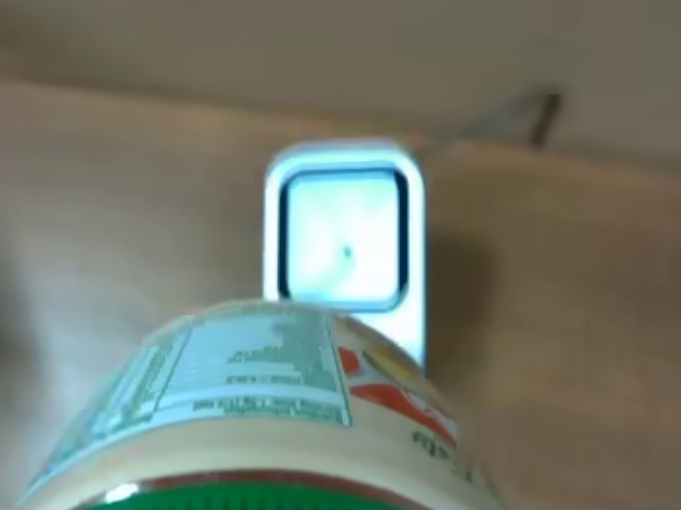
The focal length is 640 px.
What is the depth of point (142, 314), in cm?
44.6
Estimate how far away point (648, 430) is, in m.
0.355
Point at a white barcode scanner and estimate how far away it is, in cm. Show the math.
Pixel: (343, 188)
Edges: (264, 254), (424, 254)
Apparent span = 424 - 264 = 160 px
True span ≈ 8.7 cm
Distance = focal length × true span / apparent span = 640 × 8.7 / 160 = 34.8 cm
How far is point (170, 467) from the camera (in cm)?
6.5
